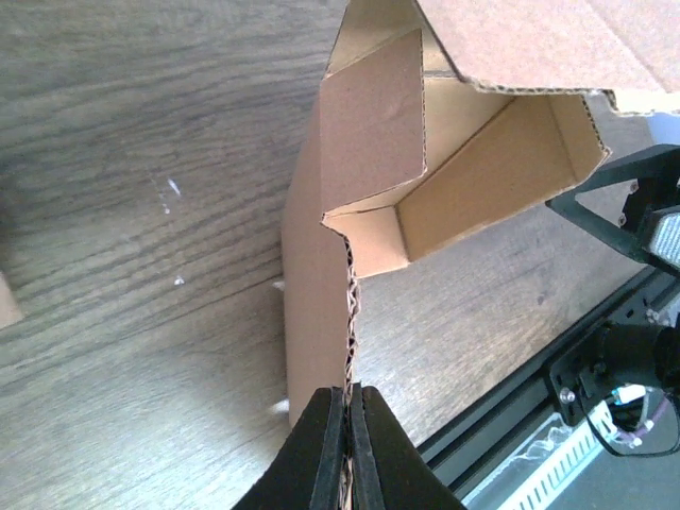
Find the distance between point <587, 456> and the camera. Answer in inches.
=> 17.0in
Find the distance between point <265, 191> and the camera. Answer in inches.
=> 12.2in
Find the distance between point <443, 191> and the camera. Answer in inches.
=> 9.9in
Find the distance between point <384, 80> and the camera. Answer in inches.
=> 4.7in
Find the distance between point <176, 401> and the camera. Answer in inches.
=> 10.5in
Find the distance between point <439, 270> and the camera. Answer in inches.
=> 14.8in
